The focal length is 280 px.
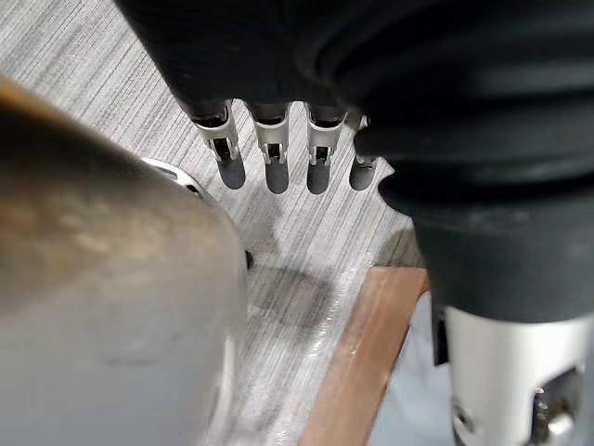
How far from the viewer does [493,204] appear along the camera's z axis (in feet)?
0.16

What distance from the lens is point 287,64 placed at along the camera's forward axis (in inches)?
2.81

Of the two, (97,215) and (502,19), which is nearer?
(502,19)

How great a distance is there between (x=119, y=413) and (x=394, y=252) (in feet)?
2.07

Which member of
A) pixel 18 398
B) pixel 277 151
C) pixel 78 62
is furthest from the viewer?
pixel 78 62

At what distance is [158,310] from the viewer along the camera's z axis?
0.320 feet

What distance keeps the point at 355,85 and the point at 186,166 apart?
0.57 metres

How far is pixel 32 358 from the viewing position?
0.07 metres

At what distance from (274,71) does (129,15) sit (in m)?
0.04

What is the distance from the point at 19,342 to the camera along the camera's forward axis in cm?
7.0

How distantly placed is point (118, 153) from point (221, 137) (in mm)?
51

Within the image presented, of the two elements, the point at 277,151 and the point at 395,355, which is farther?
the point at 395,355

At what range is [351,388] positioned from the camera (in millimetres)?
503

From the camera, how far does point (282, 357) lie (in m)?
0.58

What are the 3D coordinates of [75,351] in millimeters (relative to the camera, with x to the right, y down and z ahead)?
(-65, 34, 79)

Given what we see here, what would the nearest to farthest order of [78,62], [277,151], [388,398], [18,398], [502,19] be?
[502,19]
[18,398]
[277,151]
[388,398]
[78,62]

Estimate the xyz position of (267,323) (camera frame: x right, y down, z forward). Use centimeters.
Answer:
(-7.7, 18.8, 57.6)

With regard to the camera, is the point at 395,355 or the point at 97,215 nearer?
the point at 97,215

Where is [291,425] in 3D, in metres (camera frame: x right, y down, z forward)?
(-0.028, 0.394, 0.574)

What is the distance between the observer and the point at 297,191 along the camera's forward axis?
1.997 ft

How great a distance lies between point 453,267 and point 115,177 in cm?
10.0

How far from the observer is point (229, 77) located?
0.265 ft

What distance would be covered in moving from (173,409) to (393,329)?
0.43 m
